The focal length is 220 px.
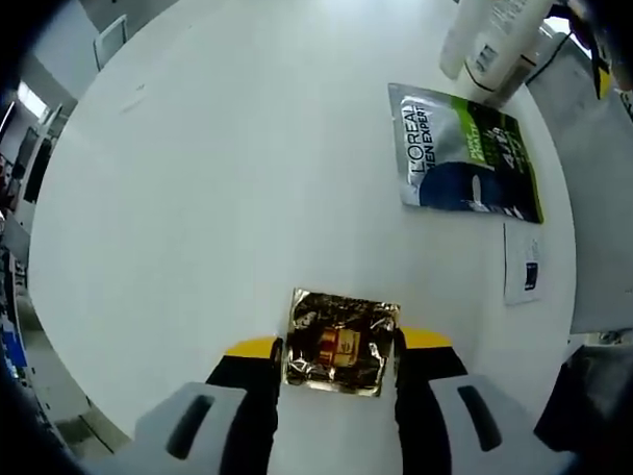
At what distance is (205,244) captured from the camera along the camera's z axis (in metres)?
0.137

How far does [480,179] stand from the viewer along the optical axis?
5.09 inches

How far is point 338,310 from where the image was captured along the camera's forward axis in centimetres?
11.9

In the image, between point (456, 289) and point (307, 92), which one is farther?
point (307, 92)

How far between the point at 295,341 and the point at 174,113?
0.237 metres

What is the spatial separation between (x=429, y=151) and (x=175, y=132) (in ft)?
0.724

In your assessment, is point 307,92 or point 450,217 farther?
point 307,92

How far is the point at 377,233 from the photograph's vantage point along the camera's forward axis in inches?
5.15

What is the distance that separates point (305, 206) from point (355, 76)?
133 mm

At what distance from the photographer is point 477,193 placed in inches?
5.05

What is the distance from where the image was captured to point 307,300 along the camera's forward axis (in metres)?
0.122

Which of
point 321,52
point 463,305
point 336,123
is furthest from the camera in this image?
point 321,52

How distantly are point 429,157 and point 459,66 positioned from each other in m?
0.127

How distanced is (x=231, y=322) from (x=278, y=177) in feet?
0.327

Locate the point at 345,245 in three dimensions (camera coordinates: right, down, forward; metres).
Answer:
(0.017, 0.005, 0.131)

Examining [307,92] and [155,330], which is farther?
[307,92]

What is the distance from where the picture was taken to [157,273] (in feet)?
0.446

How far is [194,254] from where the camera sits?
0.447ft

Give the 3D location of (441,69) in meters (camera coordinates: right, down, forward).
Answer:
(0.134, -0.182, 0.157)

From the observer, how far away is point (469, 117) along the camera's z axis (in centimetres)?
13.9

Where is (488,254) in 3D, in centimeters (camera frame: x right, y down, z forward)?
(12.3, 1.3, 12.2)

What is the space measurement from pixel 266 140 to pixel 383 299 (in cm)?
13.6

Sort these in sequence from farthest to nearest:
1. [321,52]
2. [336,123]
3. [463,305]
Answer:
[321,52]
[336,123]
[463,305]
